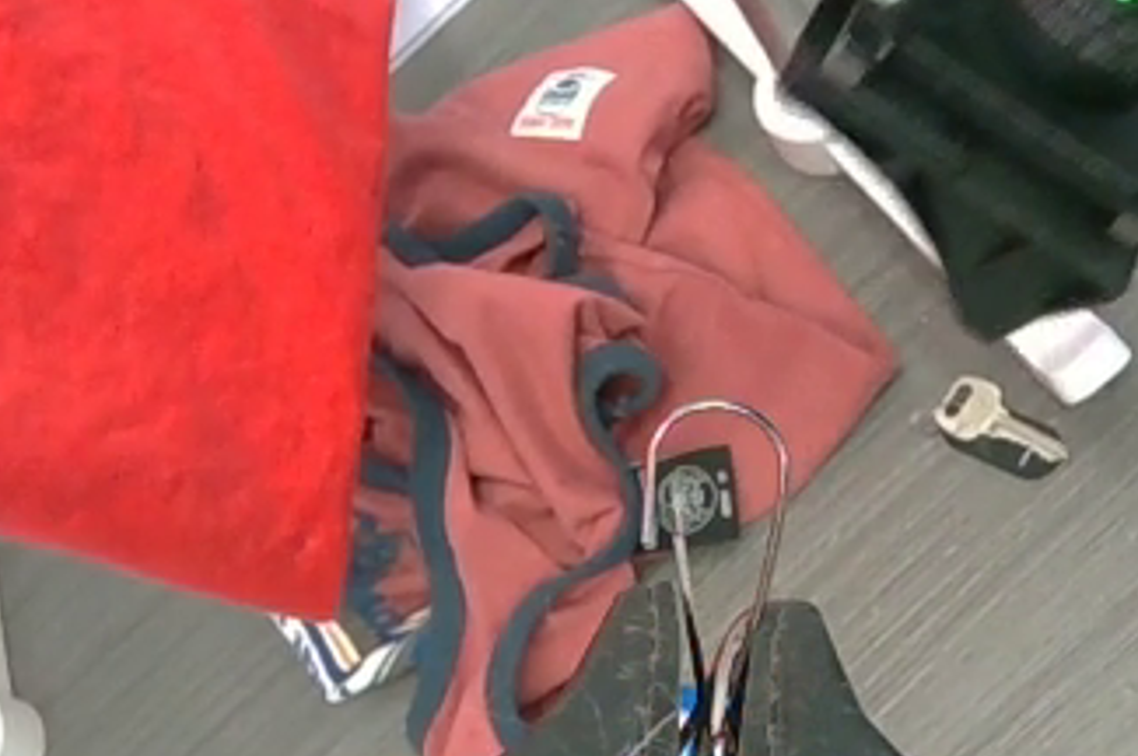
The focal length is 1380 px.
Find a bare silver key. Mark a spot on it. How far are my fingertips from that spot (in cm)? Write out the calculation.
Where the fingertips would meet: pixel (705, 627), depth ~ 14.9 cm
Bare silver key: pixel (978, 421), depth ~ 52.2 cm
Forward = object depth - fingertip depth = 52.2 - 14.9 = 37.3 cm
Right of the fingertips ~ 9.8 cm
Down from the fingertips ~ -3.6 cm
Distance = sqrt(forward**2 + right**2 + down**2) = sqrt(37.3**2 + 9.8**2 + (-3.6)**2) = 38.7 cm
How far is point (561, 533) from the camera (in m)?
0.538
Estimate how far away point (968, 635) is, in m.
0.498
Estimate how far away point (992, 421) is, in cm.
51.8
